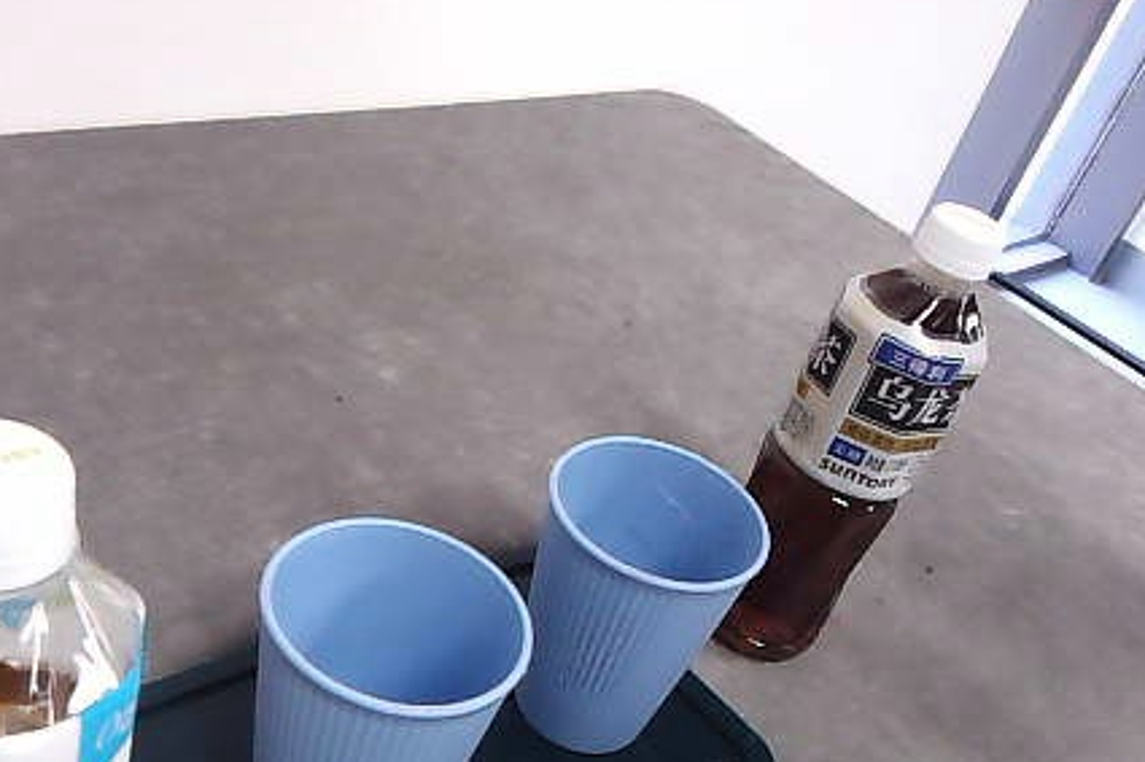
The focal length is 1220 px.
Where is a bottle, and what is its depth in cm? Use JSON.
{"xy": [898, 359], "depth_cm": 46.8}
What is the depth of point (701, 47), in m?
1.148
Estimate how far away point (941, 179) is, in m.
1.851
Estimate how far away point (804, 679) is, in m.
0.579
